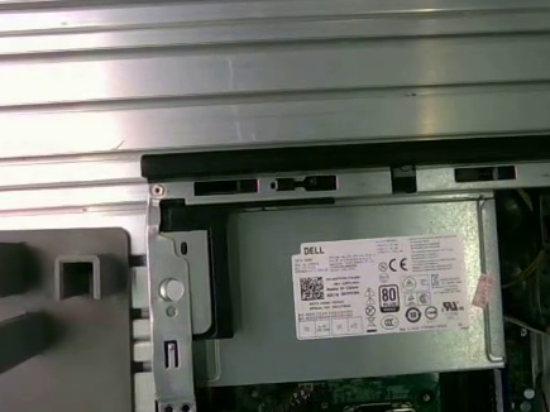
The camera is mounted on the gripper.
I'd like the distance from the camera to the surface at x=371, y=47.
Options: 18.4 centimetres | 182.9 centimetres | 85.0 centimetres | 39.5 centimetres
39.5 centimetres
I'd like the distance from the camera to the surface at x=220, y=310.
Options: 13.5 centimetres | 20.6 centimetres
20.6 centimetres
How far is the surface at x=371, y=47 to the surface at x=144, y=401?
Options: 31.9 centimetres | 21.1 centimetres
31.9 centimetres
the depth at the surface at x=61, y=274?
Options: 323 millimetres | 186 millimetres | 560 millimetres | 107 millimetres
323 millimetres
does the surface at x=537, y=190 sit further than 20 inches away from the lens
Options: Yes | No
No
